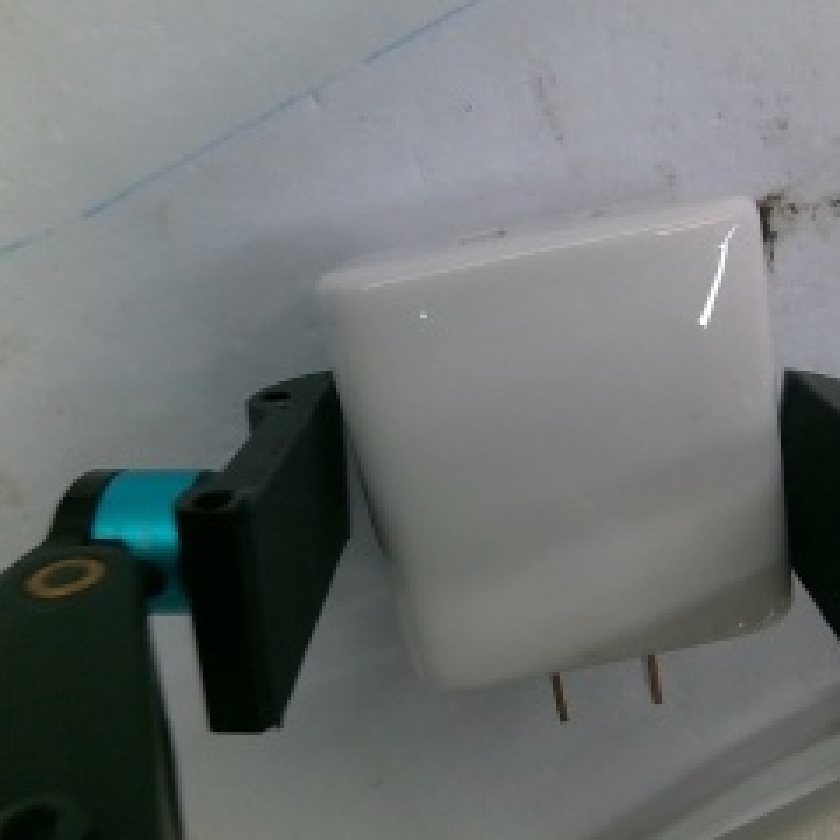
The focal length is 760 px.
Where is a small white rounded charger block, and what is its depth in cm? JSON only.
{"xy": [551, 351], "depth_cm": 8.1}
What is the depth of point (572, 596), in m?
0.09
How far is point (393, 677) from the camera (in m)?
0.12
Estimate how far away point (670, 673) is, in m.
0.12
